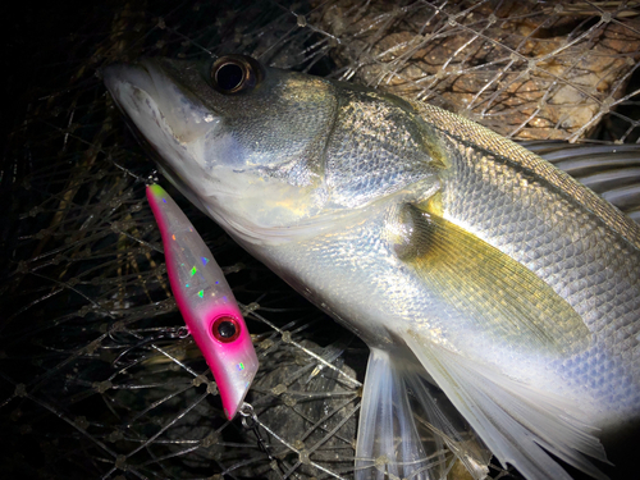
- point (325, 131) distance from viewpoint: 7.8 inches
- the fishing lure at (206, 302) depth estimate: 8.4 inches
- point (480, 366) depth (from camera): 7.7 inches
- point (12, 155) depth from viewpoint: 11.1 inches
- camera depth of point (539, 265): 7.6 inches
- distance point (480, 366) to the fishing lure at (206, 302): 4.1 inches
